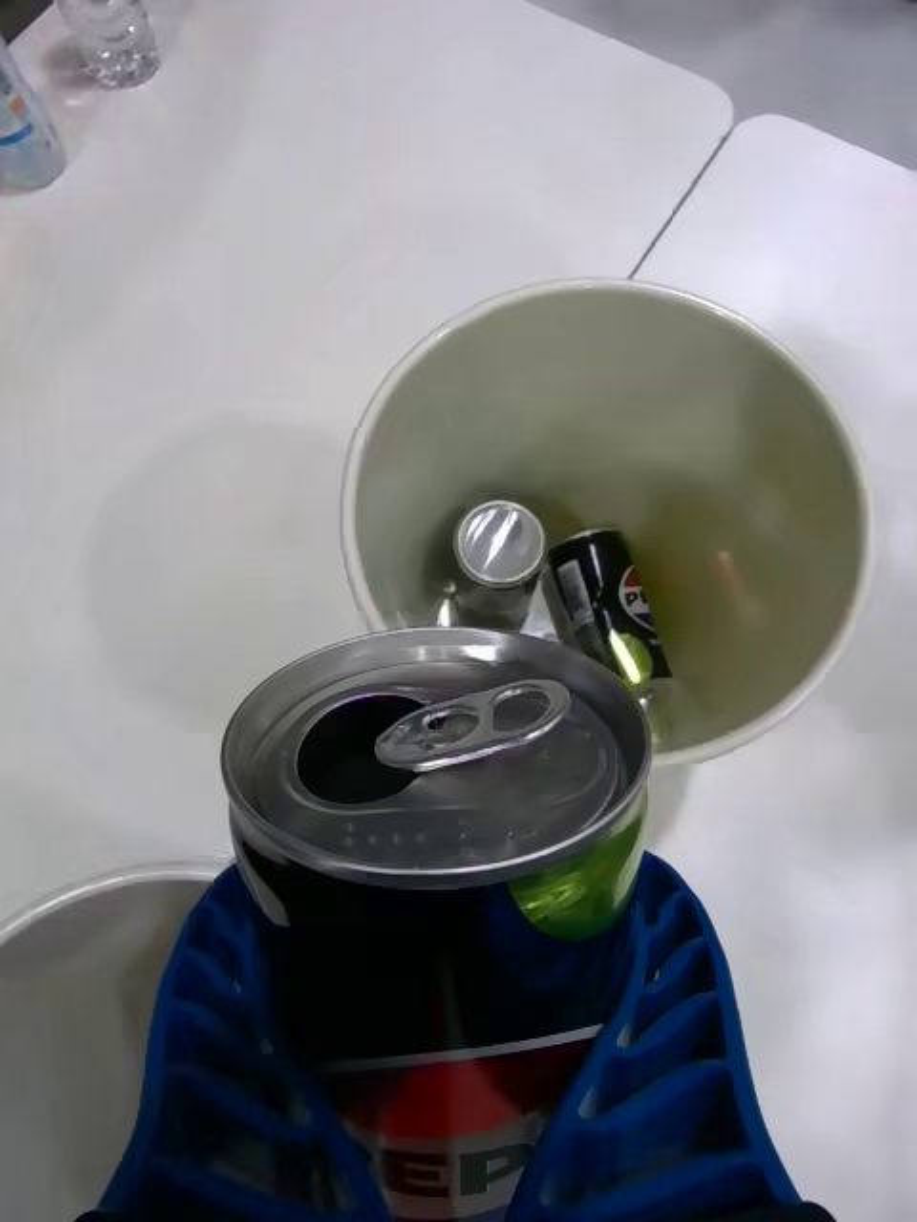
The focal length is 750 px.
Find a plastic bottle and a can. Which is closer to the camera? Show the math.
Plastic bottle: pixel (29, 149), depth ≈ 60.2 cm
Can: pixel (600, 592), depth ≈ 44.6 cm
Depths: 44.6 < 60.2
Closer to the camera: can
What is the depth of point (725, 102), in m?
0.650
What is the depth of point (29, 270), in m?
0.609
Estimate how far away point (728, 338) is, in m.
0.321
